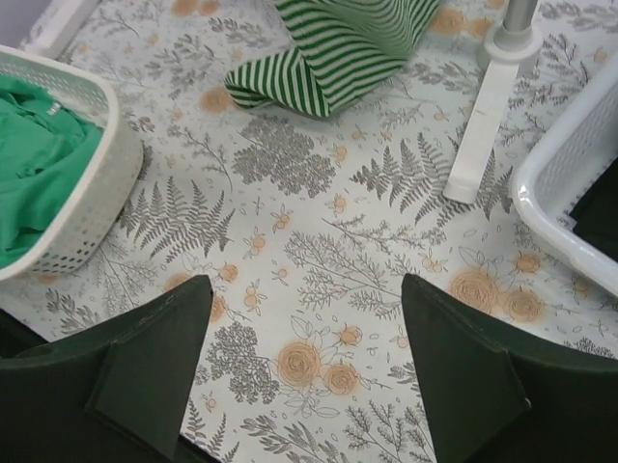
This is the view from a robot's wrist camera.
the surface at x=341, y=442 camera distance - 325 millimeters
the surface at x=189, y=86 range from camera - 483 millimeters
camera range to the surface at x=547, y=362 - 65 millimeters
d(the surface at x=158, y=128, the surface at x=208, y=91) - 78 millimeters
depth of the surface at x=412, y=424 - 318 millimeters
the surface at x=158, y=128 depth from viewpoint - 472 millimeters
